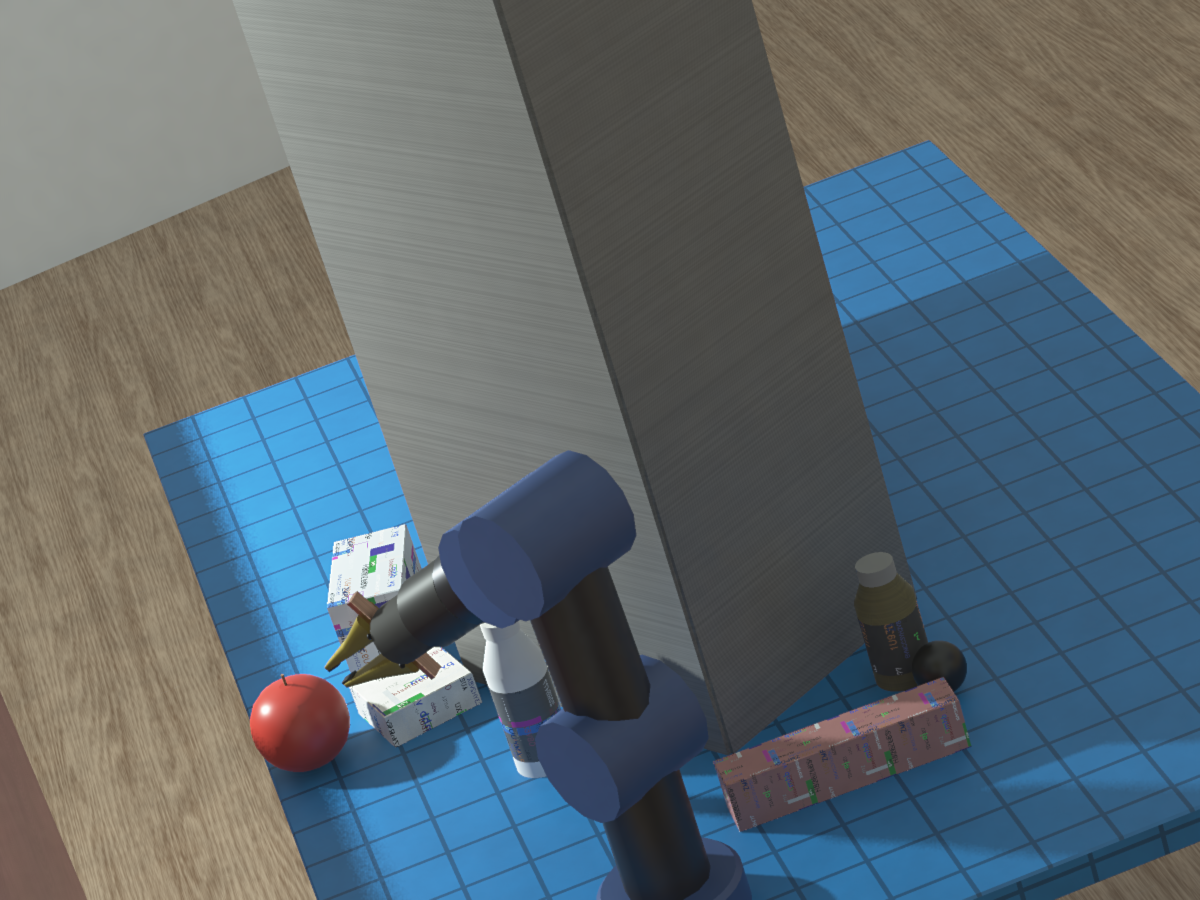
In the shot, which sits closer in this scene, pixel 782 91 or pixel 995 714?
pixel 995 714

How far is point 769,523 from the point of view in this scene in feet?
9.32

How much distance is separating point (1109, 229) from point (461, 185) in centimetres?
273.8

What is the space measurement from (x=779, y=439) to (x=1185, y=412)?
1.522 feet

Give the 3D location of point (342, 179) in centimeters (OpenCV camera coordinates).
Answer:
(-19.7, -20.7, 280.6)

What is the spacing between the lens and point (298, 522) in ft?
11.16

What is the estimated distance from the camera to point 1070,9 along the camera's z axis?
6054 millimetres

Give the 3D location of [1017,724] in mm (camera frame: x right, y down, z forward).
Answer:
(317, 208, 2779)

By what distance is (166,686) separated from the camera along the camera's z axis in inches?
192.57

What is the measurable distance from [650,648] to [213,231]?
3.50m

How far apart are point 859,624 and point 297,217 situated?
3451mm

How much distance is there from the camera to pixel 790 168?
9.170ft

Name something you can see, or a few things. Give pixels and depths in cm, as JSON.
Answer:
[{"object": "ball", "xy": [939, 664], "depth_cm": 281.7}]

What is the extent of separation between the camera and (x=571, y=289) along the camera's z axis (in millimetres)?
2674

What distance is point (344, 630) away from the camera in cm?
308.1

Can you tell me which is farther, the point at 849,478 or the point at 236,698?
the point at 236,698

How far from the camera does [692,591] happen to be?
2790 mm

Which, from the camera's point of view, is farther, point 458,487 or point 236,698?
point 236,698
